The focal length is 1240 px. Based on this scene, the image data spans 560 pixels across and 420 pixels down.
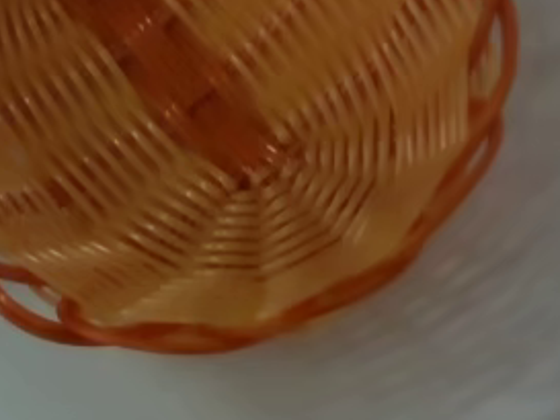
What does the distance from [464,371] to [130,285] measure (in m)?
0.071

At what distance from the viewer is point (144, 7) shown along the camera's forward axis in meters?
0.295

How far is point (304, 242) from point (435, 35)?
0.169ft

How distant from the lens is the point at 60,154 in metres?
0.282

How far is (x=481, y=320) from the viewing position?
0.820 ft

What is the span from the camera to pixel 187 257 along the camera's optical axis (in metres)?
0.264

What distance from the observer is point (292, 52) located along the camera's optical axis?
279mm

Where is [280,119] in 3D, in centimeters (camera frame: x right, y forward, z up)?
(0.0, 27.6, 2.0)

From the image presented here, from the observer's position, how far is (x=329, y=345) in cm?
25.5

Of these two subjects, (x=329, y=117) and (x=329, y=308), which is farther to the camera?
(x=329, y=117)

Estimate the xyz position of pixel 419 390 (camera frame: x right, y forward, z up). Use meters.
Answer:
(0.028, 0.247, -0.036)

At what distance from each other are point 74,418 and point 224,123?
73mm

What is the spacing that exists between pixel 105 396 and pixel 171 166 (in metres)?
0.053

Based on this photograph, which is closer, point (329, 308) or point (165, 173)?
point (329, 308)

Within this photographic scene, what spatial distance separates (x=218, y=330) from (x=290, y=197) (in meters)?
0.048

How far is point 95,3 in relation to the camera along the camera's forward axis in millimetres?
298

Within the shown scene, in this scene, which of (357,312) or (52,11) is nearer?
(357,312)

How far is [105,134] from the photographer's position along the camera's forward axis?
11.14 inches

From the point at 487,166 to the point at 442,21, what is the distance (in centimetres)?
3.2

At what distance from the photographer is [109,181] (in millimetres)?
277

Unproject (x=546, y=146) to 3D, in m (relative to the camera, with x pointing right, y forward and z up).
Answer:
(0.054, 0.262, 0.013)
